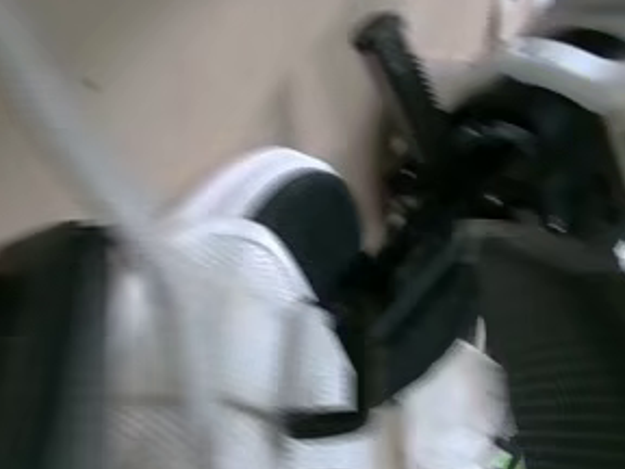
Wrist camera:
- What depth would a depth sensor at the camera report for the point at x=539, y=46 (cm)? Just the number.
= 24.6
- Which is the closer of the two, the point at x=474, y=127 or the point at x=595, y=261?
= point at x=595, y=261
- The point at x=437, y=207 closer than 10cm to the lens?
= No.
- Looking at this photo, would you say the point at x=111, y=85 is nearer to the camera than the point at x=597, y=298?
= No.
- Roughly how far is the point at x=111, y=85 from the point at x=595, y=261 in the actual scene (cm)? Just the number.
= 9.8
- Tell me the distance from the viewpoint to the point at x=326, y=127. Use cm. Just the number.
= 27.7
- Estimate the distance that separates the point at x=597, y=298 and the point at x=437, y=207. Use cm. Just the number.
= 16.2
